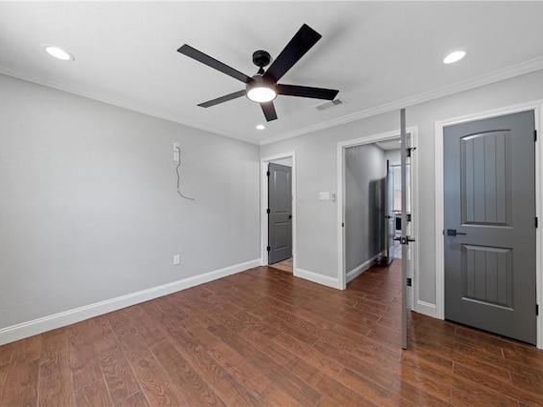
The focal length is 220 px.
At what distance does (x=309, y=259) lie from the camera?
371 cm

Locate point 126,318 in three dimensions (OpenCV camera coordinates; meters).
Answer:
(-1.67, 1.33, 2.46)

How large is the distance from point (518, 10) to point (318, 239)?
2.99 m

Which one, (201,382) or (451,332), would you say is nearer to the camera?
(201,382)

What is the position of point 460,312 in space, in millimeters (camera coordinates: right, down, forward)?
(2026, 1165, 2336)

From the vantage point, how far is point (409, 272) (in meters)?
3.04

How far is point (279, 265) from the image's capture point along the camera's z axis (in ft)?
15.0

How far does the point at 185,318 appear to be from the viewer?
2.47m

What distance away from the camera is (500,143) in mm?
2130

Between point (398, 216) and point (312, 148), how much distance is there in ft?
10.9

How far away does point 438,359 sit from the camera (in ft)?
5.98

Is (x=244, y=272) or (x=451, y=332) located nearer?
(x=451, y=332)

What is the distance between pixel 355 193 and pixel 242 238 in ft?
7.41

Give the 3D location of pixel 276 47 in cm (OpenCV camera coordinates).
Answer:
(4, -128, 175)

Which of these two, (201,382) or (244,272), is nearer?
(201,382)

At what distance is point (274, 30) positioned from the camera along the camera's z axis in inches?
62.7

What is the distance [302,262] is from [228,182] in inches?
76.7

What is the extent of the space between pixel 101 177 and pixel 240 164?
2190mm

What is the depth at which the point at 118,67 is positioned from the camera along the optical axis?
202 cm

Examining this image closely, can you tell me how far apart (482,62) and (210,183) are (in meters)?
3.51

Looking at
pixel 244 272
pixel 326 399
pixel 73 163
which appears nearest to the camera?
pixel 326 399

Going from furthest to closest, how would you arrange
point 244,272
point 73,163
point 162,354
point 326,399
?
point 244,272 > point 73,163 > point 162,354 > point 326,399

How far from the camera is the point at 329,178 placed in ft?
11.3
